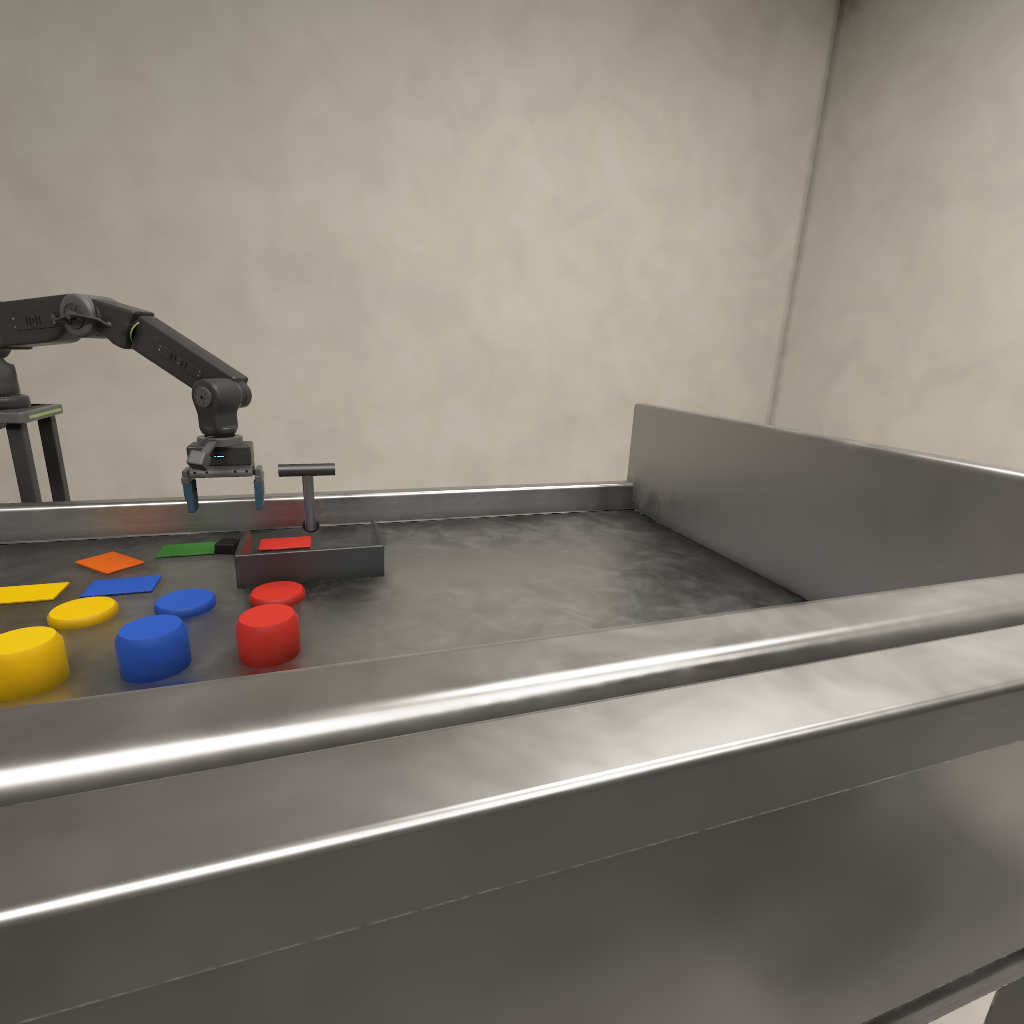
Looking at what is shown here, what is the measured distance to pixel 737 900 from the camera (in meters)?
0.241

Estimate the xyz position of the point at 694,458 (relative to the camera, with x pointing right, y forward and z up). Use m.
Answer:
(0.372, 1.129, 0.109)

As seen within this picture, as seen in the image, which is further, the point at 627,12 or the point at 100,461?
the point at 627,12

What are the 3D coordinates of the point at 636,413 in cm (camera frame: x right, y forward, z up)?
(29.8, 132.7, 23.6)

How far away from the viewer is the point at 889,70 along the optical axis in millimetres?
3093

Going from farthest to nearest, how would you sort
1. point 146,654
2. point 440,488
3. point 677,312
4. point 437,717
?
point 677,312 → point 440,488 → point 146,654 → point 437,717

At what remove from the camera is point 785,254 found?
12.165 feet

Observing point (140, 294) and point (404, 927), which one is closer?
point (404, 927)

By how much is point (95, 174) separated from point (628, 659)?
10.946ft

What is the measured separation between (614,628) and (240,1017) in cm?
17.4

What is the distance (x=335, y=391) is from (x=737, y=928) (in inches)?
122.08

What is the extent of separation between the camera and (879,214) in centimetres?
318.9

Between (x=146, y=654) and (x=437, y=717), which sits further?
(x=146, y=654)

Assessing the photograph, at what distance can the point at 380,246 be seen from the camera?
291.0 centimetres

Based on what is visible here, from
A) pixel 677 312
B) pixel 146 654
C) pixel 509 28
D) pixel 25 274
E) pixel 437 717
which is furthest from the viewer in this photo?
pixel 677 312

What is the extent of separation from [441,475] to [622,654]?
320.4cm

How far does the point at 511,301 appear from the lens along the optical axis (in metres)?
3.208

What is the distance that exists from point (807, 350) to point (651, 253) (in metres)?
1.263

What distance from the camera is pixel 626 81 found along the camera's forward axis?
10.108ft

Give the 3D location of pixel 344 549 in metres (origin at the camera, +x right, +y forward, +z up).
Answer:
(-0.265, 0.879, -0.059)

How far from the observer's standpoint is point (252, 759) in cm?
15.1

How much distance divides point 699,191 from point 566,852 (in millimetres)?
4013

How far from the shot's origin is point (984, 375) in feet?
8.954
